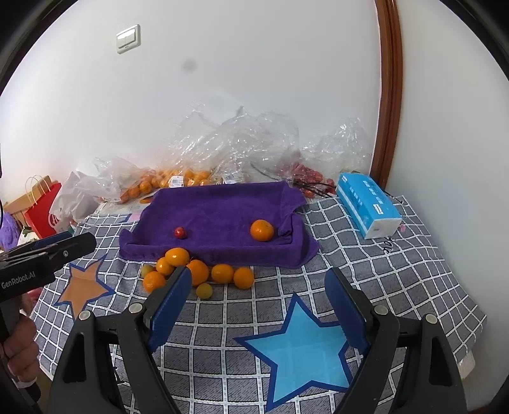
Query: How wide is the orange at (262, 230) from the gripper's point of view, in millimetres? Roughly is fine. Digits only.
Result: 43
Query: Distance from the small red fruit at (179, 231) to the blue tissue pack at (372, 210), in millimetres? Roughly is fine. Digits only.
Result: 372
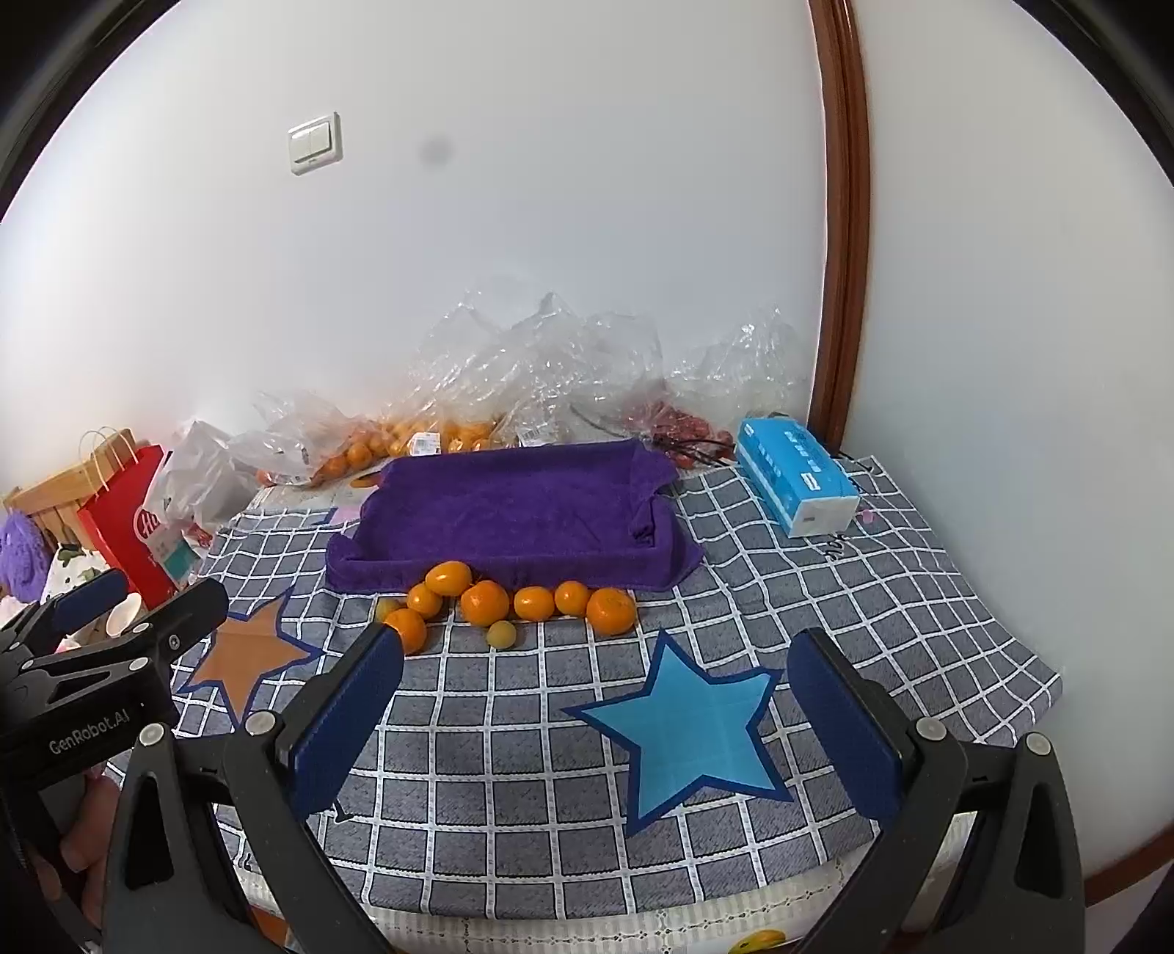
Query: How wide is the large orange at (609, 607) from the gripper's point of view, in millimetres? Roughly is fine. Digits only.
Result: 41
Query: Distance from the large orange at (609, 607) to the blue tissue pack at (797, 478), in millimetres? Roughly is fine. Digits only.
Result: 240
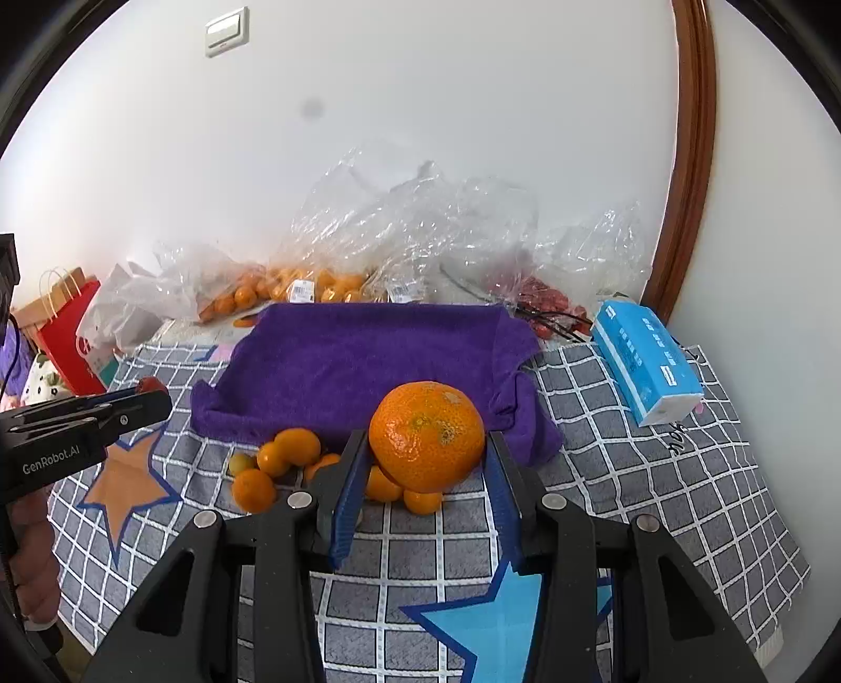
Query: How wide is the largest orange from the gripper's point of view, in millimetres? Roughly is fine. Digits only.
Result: 39
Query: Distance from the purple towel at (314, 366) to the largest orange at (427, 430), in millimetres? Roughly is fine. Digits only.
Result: 306
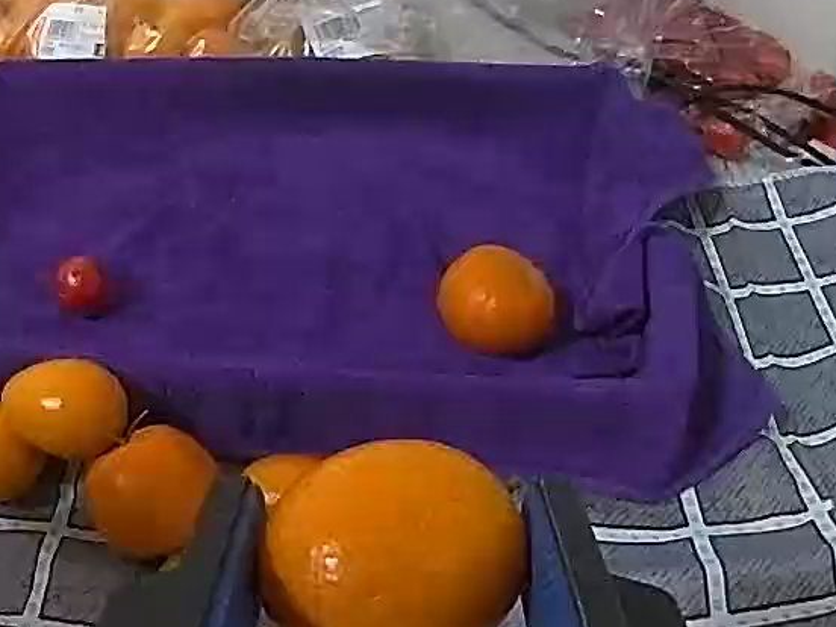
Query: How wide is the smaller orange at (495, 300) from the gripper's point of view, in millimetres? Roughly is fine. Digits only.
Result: 44
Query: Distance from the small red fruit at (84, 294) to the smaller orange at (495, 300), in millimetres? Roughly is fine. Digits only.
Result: 159
